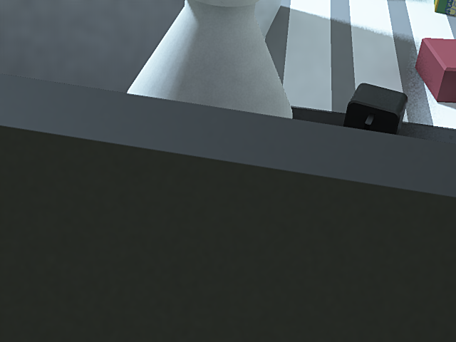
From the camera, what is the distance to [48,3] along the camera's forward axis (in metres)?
0.56

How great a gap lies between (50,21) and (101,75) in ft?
0.16

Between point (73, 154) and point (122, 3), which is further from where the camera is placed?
point (122, 3)

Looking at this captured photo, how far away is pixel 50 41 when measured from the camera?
1.878 feet

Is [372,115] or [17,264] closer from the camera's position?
[17,264]

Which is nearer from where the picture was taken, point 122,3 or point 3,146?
point 3,146

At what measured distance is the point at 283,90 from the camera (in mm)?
323

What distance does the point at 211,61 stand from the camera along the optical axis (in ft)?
0.97

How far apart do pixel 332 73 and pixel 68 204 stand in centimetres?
53.9

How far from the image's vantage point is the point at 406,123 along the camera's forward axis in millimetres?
624

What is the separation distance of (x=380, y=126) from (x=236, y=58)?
0.30 m

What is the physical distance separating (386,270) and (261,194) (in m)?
0.03

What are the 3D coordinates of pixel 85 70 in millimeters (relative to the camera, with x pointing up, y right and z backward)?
(70, -100, -578)

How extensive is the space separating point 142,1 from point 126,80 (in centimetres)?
6.1

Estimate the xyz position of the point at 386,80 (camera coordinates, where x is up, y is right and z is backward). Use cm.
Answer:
(7.5, 13.1, -68.0)

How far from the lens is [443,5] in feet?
2.68

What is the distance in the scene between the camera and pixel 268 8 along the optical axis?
2.340 ft

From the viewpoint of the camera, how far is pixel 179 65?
0.984ft

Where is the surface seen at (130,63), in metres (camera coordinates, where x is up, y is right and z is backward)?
(0.074, -0.068, -0.567)

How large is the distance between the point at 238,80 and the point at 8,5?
0.32 metres

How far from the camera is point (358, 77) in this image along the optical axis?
0.68m
